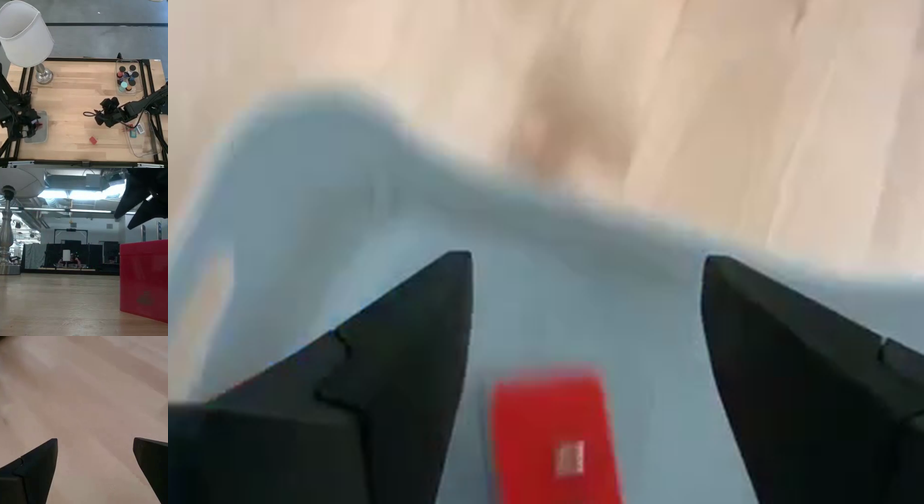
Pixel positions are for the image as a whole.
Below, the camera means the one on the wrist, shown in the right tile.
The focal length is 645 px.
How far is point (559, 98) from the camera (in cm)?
23.6
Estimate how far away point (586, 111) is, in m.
0.236
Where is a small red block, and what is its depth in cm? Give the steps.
Position in the image: (550, 439)
Endpoints: (491, 457), (612, 442)
Size in the image = sqrt((612 - 491)**2 + (457 - 442)**2) = 122 px
Actual size ~ 2.9 cm
Depth = focal length * actual size / size in the image = 645 * 2.9 / 122 = 15.3 cm
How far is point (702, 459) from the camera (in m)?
0.207
